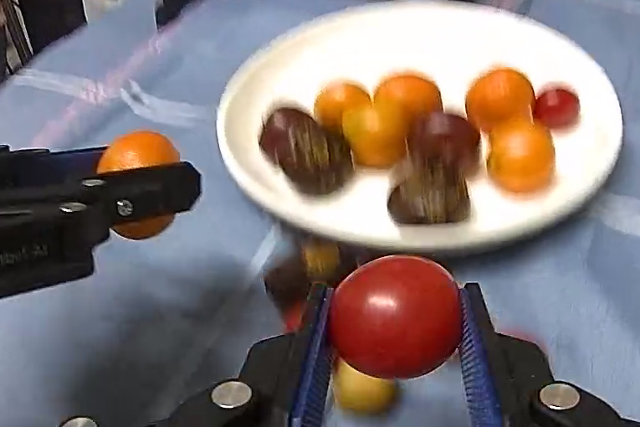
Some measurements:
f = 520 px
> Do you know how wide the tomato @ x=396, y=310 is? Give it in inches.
1.2
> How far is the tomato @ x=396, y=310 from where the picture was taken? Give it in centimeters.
10.8
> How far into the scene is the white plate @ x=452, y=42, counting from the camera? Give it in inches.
16.0
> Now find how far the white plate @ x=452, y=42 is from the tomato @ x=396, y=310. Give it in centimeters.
32.8
